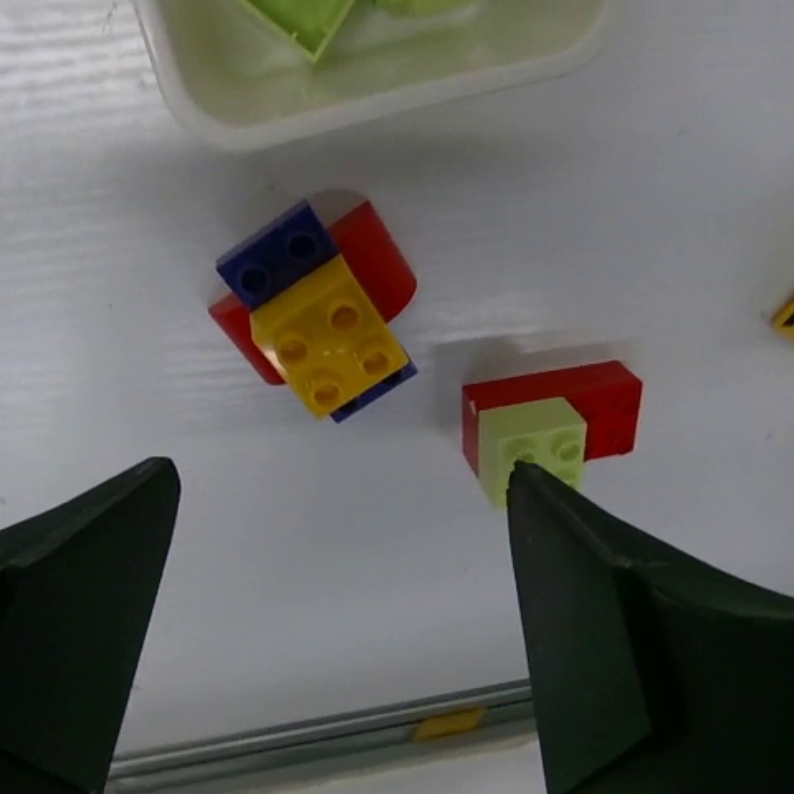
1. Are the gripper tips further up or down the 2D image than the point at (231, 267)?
down
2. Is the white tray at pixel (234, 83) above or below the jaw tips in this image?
above
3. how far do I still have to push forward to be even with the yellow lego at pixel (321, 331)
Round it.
4 centimetres
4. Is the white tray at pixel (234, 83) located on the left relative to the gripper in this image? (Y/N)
Y
